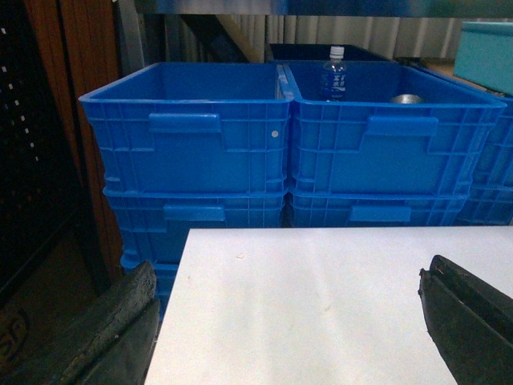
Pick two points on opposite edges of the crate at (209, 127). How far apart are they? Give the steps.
True size ≈ 28.8 cm
Endpoints: (93, 126), (287, 129)
Apparent size = √((287 - 93)² + (129 - 126)²) = 194 px
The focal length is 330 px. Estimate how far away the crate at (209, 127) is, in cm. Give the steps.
Distance = focal length · true size / apparent size = 330 · 28.8 / 194 = 49.0 cm
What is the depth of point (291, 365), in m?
0.341
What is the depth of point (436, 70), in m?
0.770
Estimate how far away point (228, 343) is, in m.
0.363
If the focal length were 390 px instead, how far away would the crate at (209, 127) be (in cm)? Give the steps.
Distance = focal length · true size / apparent size = 390 · 28.8 / 194 = 57.9 cm
